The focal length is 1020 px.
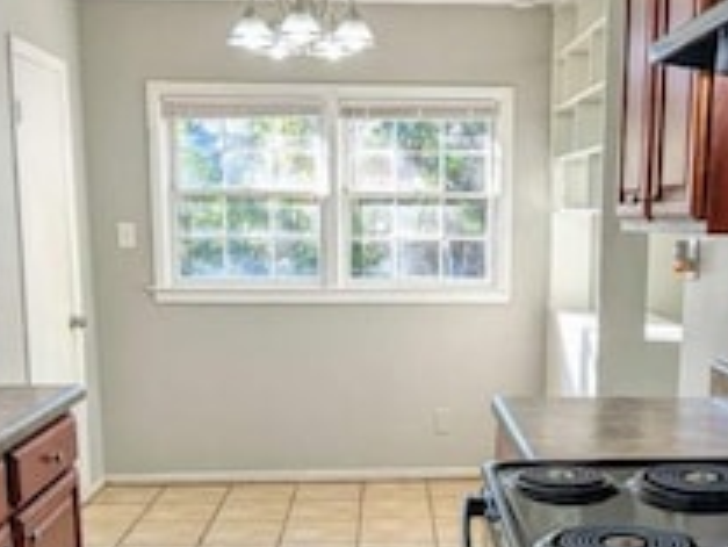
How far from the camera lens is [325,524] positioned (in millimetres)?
4472

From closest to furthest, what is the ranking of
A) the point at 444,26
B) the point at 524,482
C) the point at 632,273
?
1. the point at 524,482
2. the point at 632,273
3. the point at 444,26

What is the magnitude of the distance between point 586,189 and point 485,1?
45.2 inches

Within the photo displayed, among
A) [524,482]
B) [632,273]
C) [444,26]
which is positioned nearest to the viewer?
[524,482]

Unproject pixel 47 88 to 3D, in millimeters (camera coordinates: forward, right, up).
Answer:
(4687, -1348, 773)

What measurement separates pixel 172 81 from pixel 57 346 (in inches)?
55.4

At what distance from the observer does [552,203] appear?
517 cm

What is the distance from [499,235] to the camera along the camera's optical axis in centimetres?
520

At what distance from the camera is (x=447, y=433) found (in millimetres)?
5235

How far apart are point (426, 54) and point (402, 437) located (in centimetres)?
191

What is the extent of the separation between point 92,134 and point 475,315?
80.8 inches

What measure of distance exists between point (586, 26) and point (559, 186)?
33.3 inches

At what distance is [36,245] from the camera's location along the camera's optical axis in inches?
176

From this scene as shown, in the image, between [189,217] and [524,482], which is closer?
[524,482]

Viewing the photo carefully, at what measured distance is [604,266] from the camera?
158 inches

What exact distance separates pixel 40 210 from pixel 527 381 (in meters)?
2.45

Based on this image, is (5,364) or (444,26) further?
(444,26)

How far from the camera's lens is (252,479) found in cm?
524

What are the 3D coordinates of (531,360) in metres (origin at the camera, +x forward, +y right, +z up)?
(5.20, 0.87, -0.46)

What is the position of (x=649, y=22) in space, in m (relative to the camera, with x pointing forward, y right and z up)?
(2.53, 0.70, 0.60)

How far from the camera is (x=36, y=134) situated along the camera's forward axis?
454 centimetres

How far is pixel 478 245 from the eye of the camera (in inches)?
207

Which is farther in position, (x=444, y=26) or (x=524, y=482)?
(x=444, y=26)
